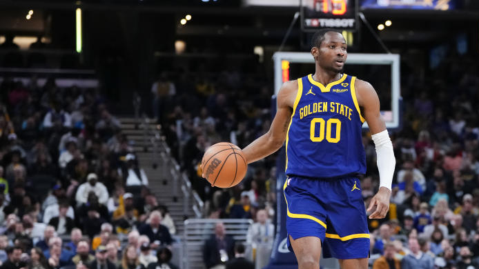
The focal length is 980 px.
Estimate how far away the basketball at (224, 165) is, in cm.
612.5
